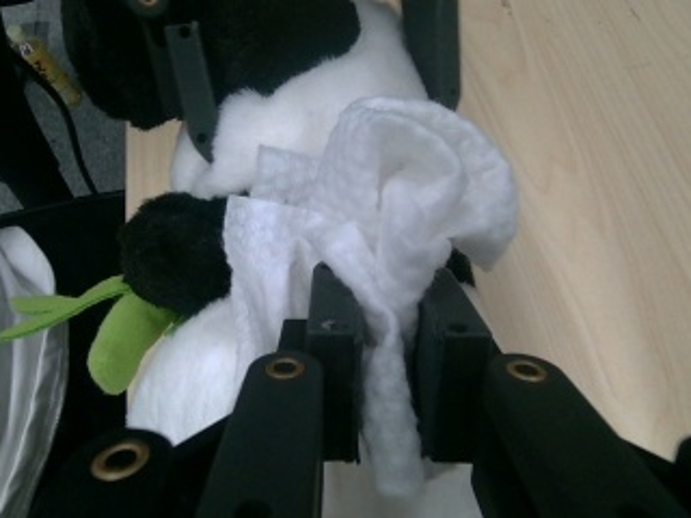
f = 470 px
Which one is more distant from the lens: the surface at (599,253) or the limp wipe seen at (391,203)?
surface at (599,253)
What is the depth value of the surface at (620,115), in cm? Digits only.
28.8
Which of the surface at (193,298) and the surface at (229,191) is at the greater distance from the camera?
surface at (229,191)
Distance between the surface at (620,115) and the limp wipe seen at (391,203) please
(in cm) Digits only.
26.7
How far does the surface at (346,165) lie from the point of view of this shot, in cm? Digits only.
8.9
